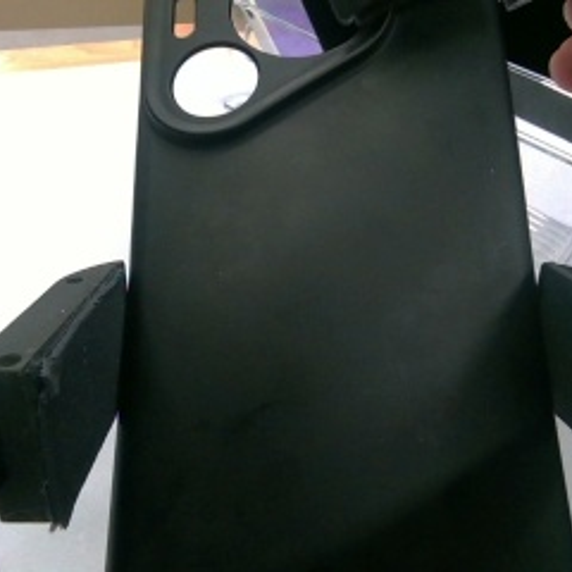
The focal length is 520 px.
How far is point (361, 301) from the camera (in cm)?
8.5
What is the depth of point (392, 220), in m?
0.089
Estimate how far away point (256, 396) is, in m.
0.081
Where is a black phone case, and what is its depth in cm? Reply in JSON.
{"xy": [337, 442], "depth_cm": 7.9}
